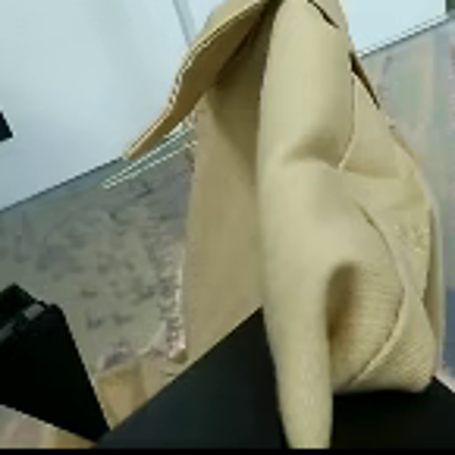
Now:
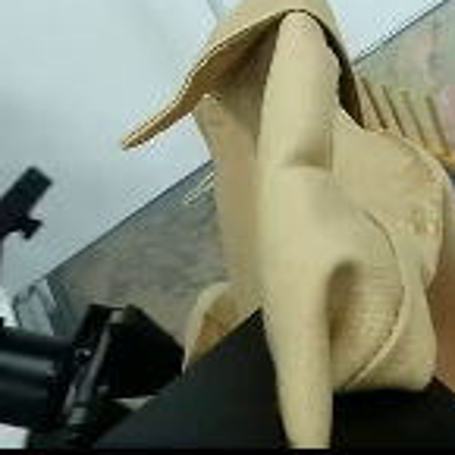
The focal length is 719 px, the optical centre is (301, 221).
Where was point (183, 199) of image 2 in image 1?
[103, 183]
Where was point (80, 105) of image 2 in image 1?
[11, 66]
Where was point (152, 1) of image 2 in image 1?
out of view
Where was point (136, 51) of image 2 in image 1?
[82, 23]
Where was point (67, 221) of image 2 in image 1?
out of view
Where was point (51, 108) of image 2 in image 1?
out of view
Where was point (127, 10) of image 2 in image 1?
out of view
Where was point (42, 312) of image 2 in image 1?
out of view
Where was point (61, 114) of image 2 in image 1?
out of view
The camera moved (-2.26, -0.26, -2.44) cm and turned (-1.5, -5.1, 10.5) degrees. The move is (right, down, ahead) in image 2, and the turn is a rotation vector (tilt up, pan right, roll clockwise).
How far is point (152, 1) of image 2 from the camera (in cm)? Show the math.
In image 1: out of view, so can't triangulate
Depth ~ 101.1 cm
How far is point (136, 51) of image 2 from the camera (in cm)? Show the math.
In image 1: (82, 23)
Lens distortion: small
Without the rotation = (82, 23) rotated by (1.5, 5.1, -10.5) degrees = (116, 45)
Disparity in x = 116 - 136 = -20 px
Pixels from centre = 116 - 301 = -185 px
Depth = (focal length * move right - pixels from centre * move ahead) / disparity = (719 * (-2.26) - (-185) * (-2.44)) / (-20) = (-1624.94 - 451.4) / (-20) = -2076.34 / (-20) = 103.8 cm
